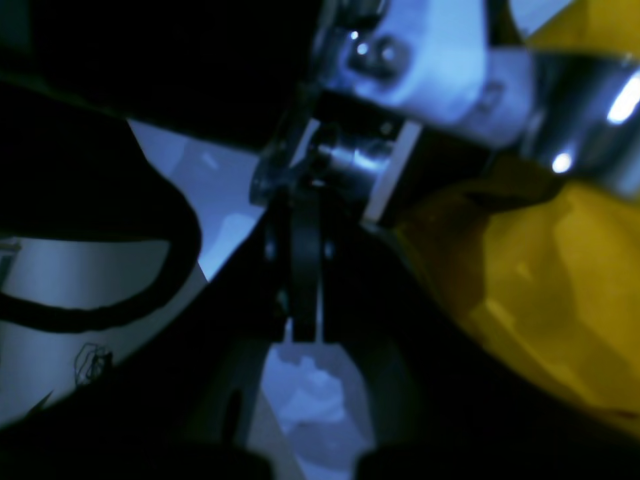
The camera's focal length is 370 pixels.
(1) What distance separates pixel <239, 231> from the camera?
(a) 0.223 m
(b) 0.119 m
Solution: (a)
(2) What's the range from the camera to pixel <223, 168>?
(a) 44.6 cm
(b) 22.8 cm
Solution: (b)
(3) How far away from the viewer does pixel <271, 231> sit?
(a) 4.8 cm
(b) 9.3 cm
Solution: (b)
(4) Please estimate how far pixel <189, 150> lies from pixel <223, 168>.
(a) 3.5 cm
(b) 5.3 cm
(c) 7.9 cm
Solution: (a)
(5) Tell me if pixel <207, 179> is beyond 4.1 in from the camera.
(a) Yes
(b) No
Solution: (a)
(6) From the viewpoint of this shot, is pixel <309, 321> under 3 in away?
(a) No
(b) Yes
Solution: (a)
